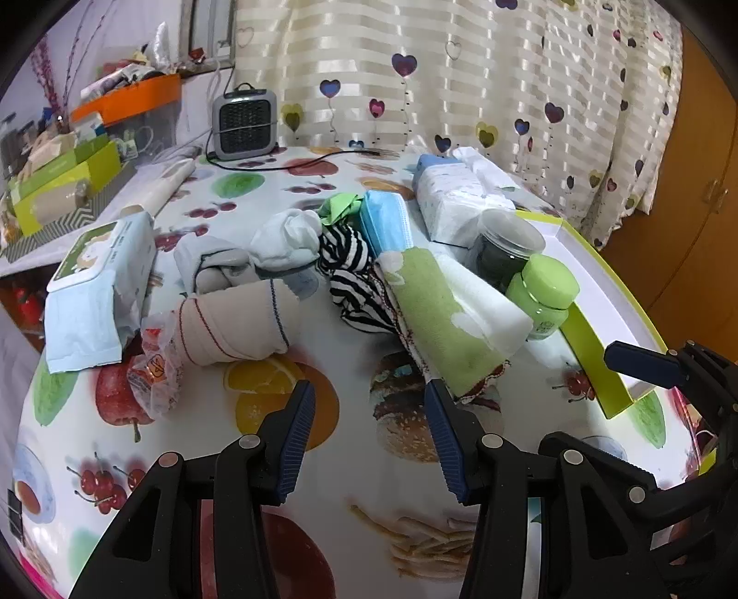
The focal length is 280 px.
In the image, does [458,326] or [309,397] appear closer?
[309,397]

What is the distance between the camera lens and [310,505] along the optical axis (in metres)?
0.125

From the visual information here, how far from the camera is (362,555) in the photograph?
0.108 m

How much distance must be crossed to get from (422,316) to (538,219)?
1.017 ft

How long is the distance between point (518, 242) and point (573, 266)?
19.2 cm

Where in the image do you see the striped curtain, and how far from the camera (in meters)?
[485,92], 0.517 meters

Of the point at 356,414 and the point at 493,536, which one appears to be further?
the point at 356,414

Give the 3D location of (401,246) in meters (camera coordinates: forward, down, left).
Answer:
(0.231, -0.055, -0.028)

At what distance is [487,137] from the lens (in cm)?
62.0

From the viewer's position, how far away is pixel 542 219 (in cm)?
34.6

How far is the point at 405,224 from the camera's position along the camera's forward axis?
0.237 m

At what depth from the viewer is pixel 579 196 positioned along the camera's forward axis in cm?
73.2

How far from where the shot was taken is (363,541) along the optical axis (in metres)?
0.114

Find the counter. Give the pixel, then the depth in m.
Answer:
(360, 461), 0.146 m

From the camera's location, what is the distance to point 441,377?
16.3 centimetres

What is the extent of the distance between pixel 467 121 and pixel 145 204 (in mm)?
727

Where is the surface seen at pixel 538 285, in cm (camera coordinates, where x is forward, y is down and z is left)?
(18.8, -2.1, -13.0)

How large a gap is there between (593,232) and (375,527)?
46.47 inches

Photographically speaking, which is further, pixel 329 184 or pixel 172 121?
pixel 172 121
